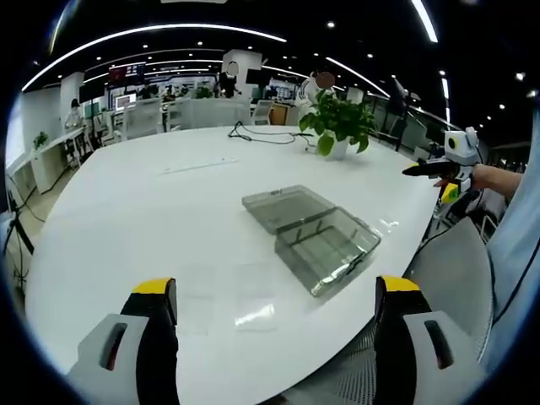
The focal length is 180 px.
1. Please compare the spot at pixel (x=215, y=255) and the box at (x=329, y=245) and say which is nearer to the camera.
the spot at pixel (x=215, y=255)
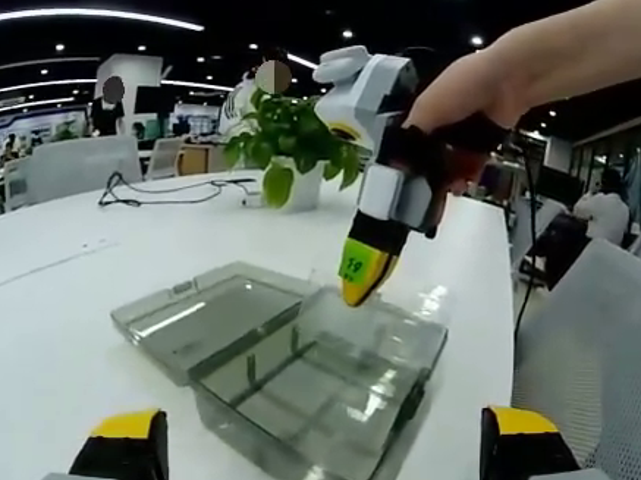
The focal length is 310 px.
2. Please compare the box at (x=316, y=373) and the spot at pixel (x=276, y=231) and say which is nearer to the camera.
the box at (x=316, y=373)
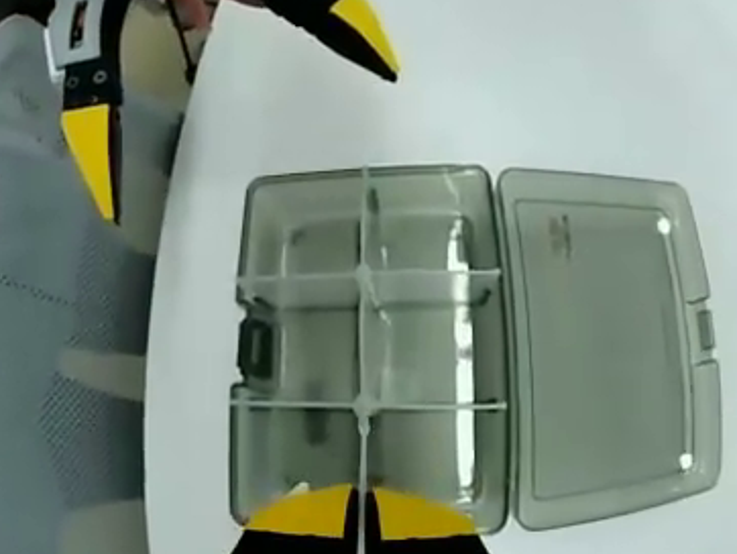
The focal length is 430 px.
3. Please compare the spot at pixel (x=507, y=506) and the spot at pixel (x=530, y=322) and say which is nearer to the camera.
the spot at pixel (x=507, y=506)
